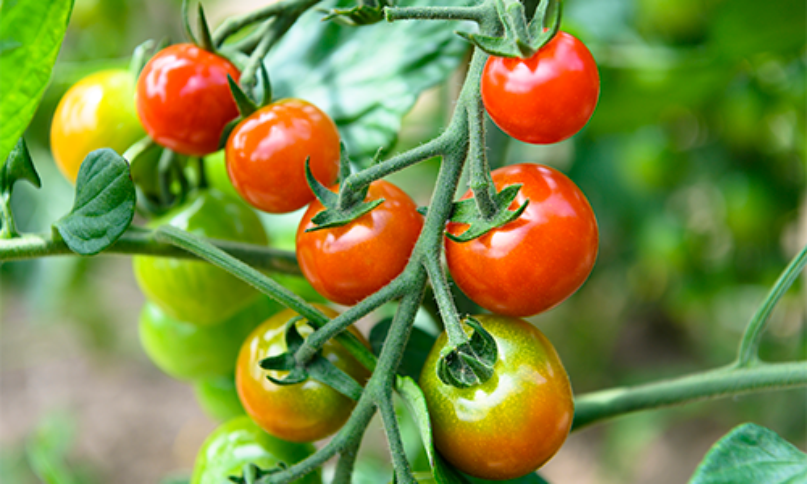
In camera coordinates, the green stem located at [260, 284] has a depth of 19.2 cm.
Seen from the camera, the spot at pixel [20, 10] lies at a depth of 17.4 cm.
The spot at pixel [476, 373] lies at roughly 18.3 cm from the camera.
